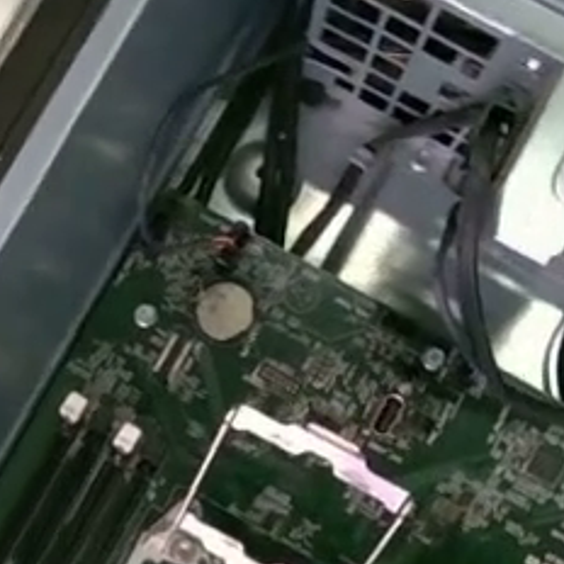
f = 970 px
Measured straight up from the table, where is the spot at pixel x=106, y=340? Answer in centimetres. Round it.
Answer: 2
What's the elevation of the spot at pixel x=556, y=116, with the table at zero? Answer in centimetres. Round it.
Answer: 10
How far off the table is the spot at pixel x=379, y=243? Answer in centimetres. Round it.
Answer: 0
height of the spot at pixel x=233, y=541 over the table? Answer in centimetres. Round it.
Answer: 3
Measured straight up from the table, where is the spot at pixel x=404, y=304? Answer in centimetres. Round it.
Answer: 0
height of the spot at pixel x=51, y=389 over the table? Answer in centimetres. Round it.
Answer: 2
